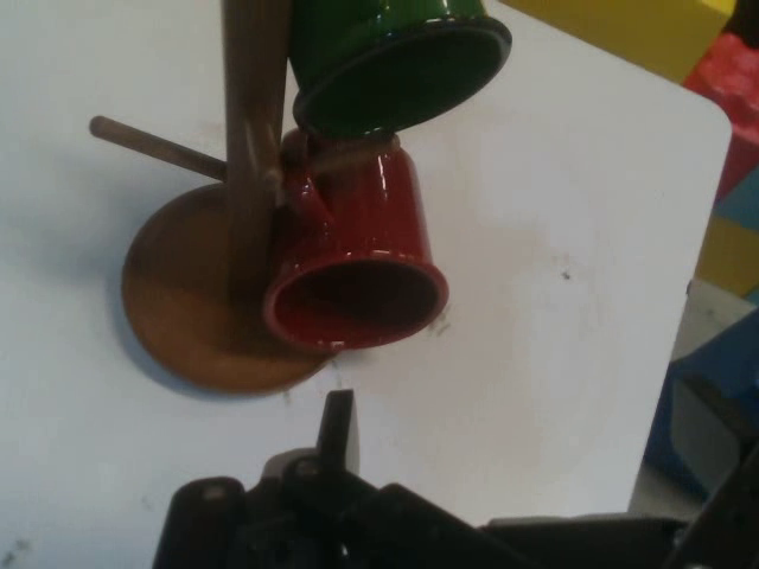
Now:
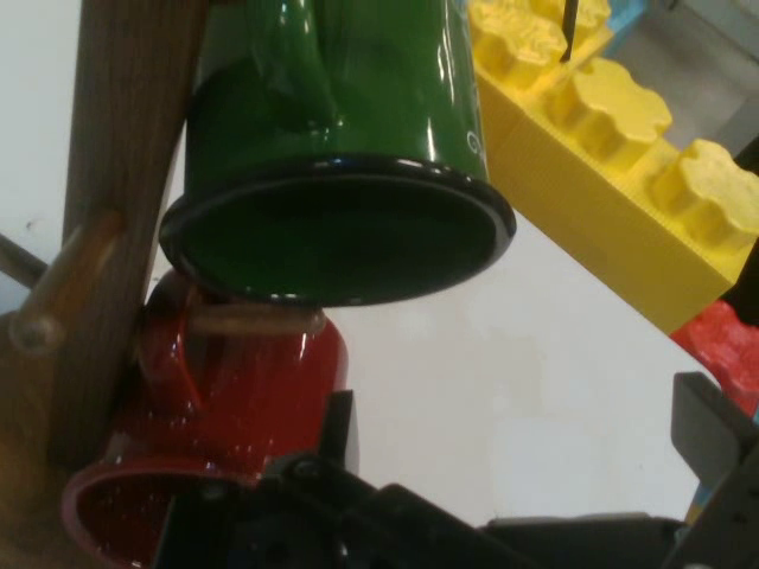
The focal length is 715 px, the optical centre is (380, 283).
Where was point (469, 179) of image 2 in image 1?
[473, 17]
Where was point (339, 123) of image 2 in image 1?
[387, 8]
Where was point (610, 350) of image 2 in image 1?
[620, 108]
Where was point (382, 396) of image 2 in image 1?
[444, 197]
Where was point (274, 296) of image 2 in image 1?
[367, 133]
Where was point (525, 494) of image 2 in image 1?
[573, 239]
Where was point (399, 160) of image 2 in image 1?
[427, 20]
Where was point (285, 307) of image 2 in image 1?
[371, 139]
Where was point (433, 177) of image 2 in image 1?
[450, 24]
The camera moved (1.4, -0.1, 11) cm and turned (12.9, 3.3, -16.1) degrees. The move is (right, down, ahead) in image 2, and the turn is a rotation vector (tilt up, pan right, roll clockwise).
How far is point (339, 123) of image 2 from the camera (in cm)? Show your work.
Same point in image 1: (387, 8)
Lens distortion: small
Corrected for the turn = (387, 8) rotated by (-12.9, -3.3, 16.1) degrees = (397, 185)
Shift in y = 185 − 123 = 62 px
Pixels from centre = 185 − 283 = -98 px
Depth = (focal length × move down − pixels from centre × move ahead) / shift = (715 × (-0.1) − (-98) × 11) / 62 = (-71.5 − (-1078)) / 62 = 1006.5 / 62 = 16.2 cm
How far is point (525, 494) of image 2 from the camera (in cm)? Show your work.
Same point in image 1: (573, 239)
Lens distortion: small
Corrected for the turn = (573, 239) rotated by (-12.9, -3.3, 16.1) degrees = (515, 449)
Shift in y = 449 − 494 = -45 px
Pixels from centre = 449 − 283 = 166 px
Depth = (focal length × move down − pixels from centre × move ahead) / shift = (715 × (-0.1) − 166 × 11) / (-45) = (-71.5 − 1826) / (-45) = -1897.5 / (-45) = 42.2 cm
